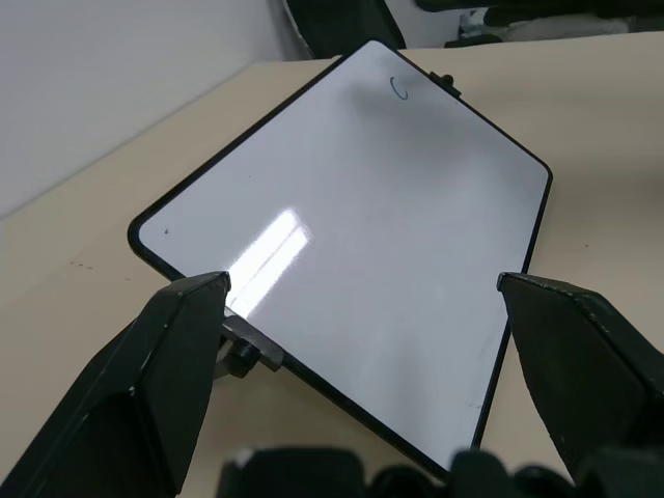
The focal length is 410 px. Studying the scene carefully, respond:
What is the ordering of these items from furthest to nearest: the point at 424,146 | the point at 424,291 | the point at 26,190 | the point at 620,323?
the point at 26,190 → the point at 424,146 → the point at 424,291 → the point at 620,323

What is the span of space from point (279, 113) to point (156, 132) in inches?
19.28

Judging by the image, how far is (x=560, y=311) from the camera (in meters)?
0.077

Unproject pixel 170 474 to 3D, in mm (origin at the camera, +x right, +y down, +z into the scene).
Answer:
(-27, 37, 66)

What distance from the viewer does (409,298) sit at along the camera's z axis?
230 mm

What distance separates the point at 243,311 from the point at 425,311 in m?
0.102

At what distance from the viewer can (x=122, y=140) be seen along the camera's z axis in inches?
25.28

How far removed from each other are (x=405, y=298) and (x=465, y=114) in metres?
0.194

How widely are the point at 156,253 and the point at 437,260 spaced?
159mm

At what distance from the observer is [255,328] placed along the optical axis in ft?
0.610

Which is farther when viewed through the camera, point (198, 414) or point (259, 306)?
point (259, 306)

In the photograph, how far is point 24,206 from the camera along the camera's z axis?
549 mm

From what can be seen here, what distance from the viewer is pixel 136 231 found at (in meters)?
0.187

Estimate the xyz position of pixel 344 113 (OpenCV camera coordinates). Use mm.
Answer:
(9, -95, 282)

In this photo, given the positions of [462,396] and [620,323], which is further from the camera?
[462,396]

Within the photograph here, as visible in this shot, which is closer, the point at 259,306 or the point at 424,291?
the point at 259,306

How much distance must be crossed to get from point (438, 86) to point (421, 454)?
0.290m

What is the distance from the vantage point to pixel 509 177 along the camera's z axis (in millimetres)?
322

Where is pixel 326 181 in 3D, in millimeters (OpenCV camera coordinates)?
(-3, -42, 248)

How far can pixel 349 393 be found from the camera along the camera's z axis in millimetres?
192

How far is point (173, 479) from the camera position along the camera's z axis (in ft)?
0.220

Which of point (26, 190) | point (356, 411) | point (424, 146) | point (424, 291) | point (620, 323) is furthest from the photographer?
point (26, 190)

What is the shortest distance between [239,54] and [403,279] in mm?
745
